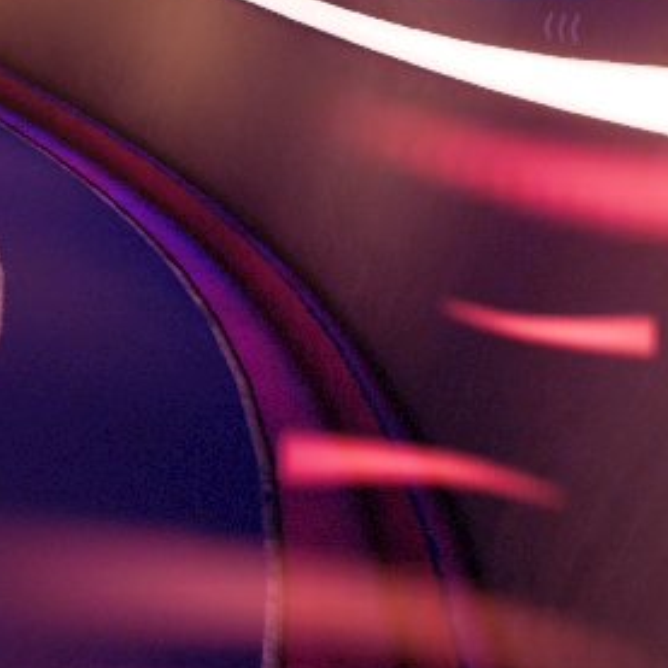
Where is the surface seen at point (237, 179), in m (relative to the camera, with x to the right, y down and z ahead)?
(-2.83, -4.95, 26.91)

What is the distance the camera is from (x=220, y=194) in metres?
27.7

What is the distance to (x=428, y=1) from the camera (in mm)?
17875

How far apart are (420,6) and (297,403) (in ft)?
31.3

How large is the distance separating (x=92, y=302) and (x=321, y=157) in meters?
7.49

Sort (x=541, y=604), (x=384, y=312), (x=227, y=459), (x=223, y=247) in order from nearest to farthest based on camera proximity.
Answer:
(x=541, y=604) → (x=227, y=459) → (x=384, y=312) → (x=223, y=247)

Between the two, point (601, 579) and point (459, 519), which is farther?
point (459, 519)

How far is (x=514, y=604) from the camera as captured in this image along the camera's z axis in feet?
29.1

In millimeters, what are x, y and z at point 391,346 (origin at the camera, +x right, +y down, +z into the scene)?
(1350, 293, 16612)

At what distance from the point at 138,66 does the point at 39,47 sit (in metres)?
6.07

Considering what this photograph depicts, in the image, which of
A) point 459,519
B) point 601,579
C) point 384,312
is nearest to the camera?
point 601,579

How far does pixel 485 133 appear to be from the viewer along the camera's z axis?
1506 cm

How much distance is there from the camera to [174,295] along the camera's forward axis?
21.8 metres

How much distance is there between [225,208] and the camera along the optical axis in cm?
2732

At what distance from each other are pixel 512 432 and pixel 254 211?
54.4 ft

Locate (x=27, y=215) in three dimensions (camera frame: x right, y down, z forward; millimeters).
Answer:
(-7982, -3102, 23610)

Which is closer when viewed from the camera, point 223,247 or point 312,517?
point 312,517

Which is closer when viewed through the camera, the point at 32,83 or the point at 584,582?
the point at 584,582

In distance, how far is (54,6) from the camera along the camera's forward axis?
35.3 metres

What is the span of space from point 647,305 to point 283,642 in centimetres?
625

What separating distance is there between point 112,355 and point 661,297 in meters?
11.8

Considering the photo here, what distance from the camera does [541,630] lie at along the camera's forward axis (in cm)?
805

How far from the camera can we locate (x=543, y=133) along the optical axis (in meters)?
12.8
